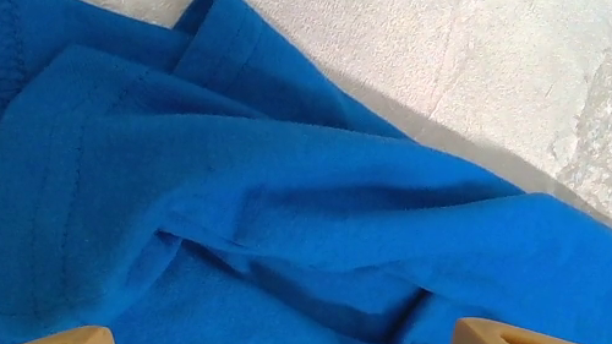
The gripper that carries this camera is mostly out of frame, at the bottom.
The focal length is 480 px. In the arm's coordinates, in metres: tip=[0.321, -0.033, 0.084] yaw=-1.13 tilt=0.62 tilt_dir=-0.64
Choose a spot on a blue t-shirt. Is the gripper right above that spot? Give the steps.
Blue t-shirt: at (174, 186)
Going straight down, the gripper lands at: (173, 253)
Gap right in the picture ≈ -0.004 m
Gap up in the picture ≈ 0.024 m
Picture right, in the arm's axes = (cos(yaw), sin(yaw)) = (cos(-1.13), sin(-1.13)) = (0.427, -0.904)
Picture up, in the arm's axes = (-sin(yaw), cos(yaw)) = (0.904, 0.427)
Move = gap right * picture right + gap up * picture up = -0.004 * (0.427, -0.904) + 0.024 * (0.904, 0.427) = (0.020, 0.014) m
Target = tip + move = (0.321, -0.033) + (0.020, 0.014) = (0.341, -0.019) m
Distance to move = sqrt(0.020^2 + 0.014^2) = 0.024 m
Lined up (within 0.02 m)? 0.024 >= 0.02, so no
